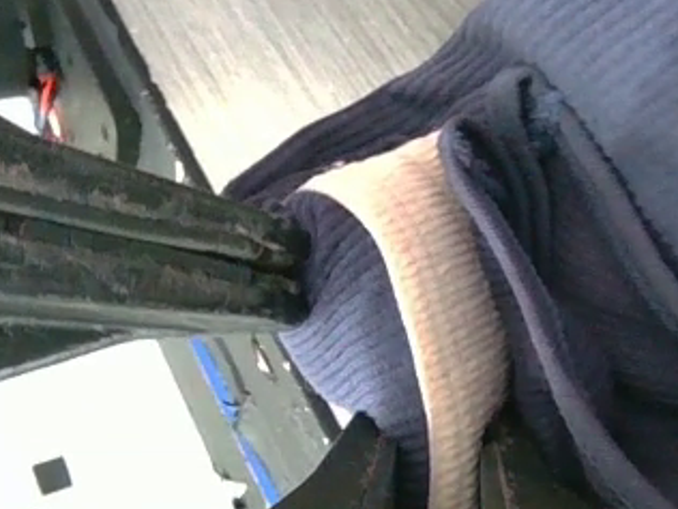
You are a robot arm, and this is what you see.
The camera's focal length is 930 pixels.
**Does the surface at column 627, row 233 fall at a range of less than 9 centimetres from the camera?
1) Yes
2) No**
2)

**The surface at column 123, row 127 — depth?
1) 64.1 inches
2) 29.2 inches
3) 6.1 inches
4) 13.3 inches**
4)

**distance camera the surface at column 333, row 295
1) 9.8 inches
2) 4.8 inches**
2)

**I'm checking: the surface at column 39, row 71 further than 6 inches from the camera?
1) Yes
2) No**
1)

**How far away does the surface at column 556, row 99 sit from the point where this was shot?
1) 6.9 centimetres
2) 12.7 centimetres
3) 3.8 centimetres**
2)

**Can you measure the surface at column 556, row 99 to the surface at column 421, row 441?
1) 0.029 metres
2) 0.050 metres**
2)

